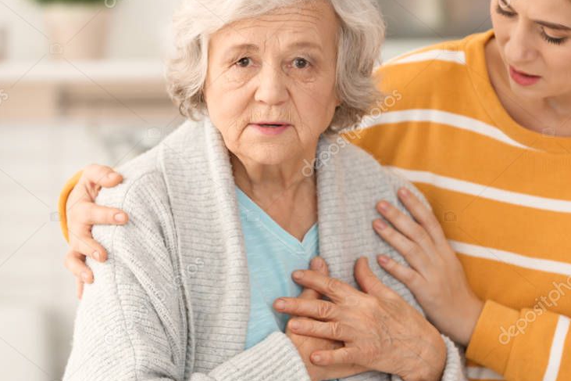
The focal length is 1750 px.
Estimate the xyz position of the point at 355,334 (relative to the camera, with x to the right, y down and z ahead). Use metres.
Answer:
(0.11, 0.22, 2.70)

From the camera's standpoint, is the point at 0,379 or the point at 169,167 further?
the point at 0,379

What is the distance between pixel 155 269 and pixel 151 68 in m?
3.45

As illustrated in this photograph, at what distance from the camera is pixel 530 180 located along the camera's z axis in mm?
3147

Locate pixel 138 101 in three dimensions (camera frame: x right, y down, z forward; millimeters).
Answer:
(-548, -333, 6560)

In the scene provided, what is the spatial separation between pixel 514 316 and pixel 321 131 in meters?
0.48

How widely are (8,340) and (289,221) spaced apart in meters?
3.30

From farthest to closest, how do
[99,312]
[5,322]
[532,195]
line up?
1. [5,322]
2. [532,195]
3. [99,312]

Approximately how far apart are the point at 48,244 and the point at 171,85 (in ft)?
12.2

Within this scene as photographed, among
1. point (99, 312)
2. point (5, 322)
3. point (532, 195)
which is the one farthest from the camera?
point (5, 322)

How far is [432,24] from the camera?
6071 millimetres

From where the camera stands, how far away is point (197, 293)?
8.63 ft

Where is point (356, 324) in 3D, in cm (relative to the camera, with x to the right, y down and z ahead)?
(11, 21, 272)

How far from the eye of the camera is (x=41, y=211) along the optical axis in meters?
6.55

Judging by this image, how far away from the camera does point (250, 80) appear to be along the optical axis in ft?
8.76

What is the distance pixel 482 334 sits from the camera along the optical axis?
9.85 feet

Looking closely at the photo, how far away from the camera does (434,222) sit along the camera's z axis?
10.3ft

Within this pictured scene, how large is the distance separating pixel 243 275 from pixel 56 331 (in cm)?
398

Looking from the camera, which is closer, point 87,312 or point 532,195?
point 87,312

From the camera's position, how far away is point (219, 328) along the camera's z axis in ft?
8.59

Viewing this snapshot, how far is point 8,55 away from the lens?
6299 millimetres

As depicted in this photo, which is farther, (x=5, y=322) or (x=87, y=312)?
(x=5, y=322)

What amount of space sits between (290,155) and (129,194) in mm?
270
